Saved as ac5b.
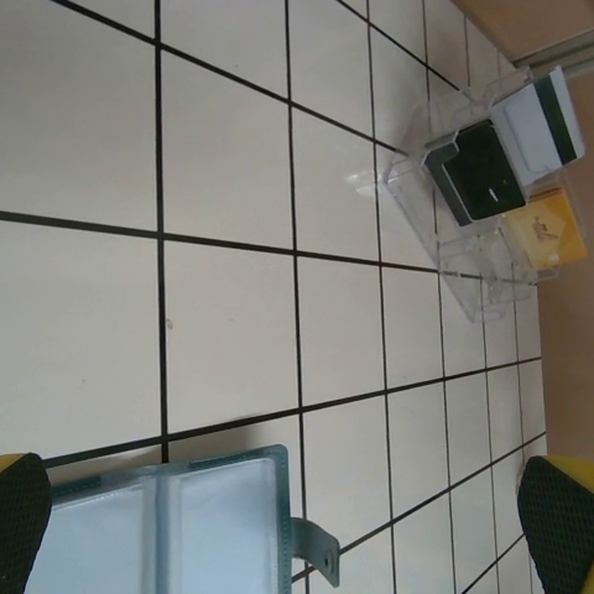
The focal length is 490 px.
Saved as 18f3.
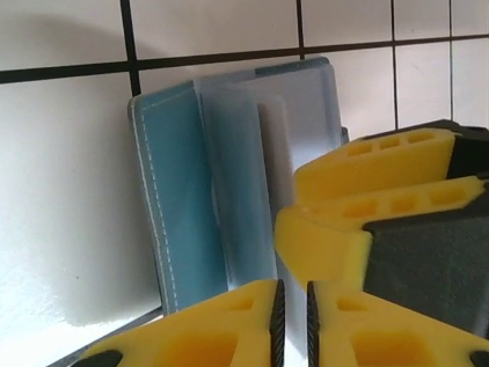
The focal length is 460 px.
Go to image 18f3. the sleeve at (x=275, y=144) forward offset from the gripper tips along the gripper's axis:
7.5 centimeters
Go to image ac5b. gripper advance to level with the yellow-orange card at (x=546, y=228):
36.0 centimeters
